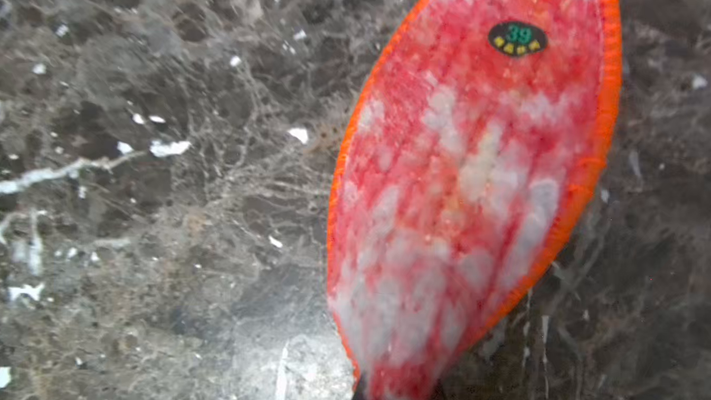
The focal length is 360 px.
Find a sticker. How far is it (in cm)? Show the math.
Pixel: (518, 39)
Edges: (488, 39), (546, 39)
Size in pixels = 546 − 488 = 58 px
Real size ≈ 1.8 cm
Depth = focal length × real size ÷ size in pixels = 360 × 1.8 ÷ 58 = 11.2 cm
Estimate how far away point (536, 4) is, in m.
0.115
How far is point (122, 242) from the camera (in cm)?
15.2
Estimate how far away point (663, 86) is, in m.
0.118
